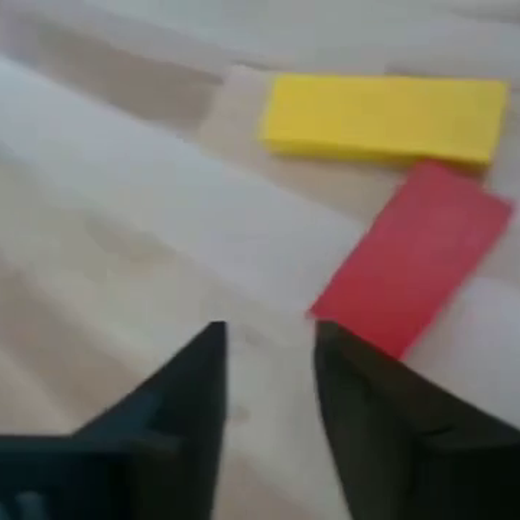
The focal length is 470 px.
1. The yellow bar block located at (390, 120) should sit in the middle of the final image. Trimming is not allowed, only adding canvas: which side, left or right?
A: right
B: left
A
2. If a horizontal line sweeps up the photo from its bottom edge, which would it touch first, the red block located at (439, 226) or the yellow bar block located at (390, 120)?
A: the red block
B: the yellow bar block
A
